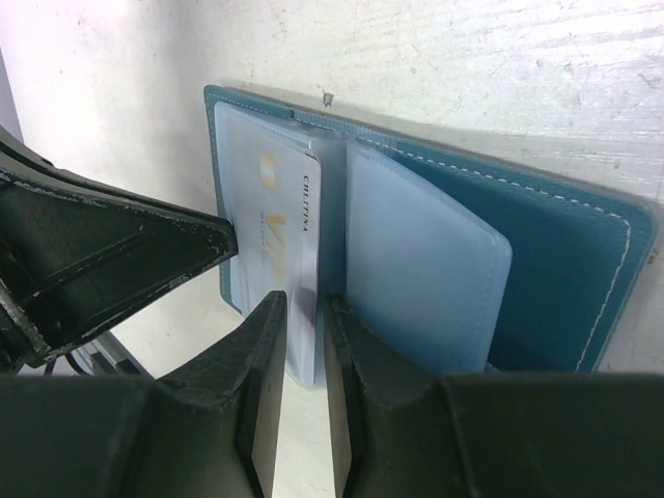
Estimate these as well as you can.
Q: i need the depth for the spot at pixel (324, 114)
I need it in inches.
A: 5.7
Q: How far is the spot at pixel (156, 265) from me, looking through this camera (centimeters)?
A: 17.2
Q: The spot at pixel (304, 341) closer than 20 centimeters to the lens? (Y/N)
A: Y
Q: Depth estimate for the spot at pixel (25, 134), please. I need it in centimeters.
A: 50.3
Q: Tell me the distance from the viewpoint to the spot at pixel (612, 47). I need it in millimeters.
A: 86
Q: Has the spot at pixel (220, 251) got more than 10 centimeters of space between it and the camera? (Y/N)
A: Y
